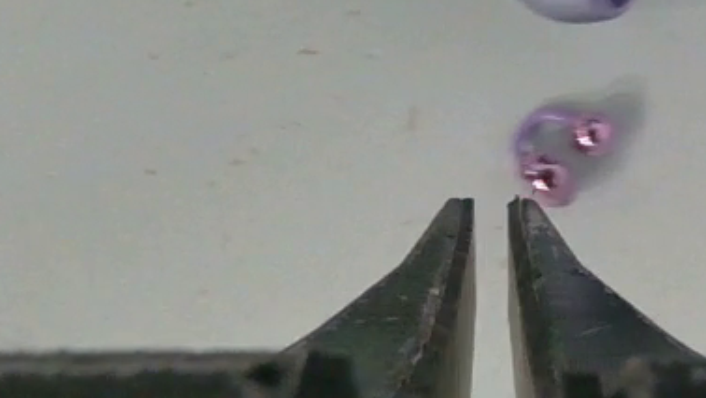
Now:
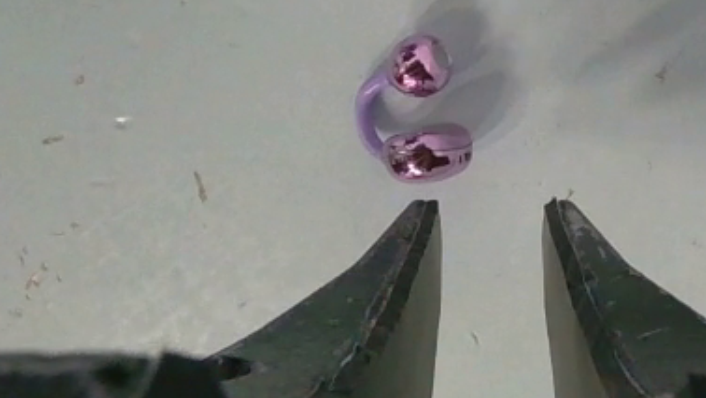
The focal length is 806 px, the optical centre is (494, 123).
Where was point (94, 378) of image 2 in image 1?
on the gripper
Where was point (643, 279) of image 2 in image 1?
on the gripper
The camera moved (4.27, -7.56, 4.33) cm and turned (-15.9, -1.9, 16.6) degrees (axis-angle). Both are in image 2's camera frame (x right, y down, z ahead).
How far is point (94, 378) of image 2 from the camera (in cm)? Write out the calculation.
Match in image 1: it moves with the camera, so can't triangulate
Depth: about 3.4 cm
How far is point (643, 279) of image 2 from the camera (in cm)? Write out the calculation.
Match in image 1: it moves with the camera, so can't triangulate
Depth: about 10.3 cm
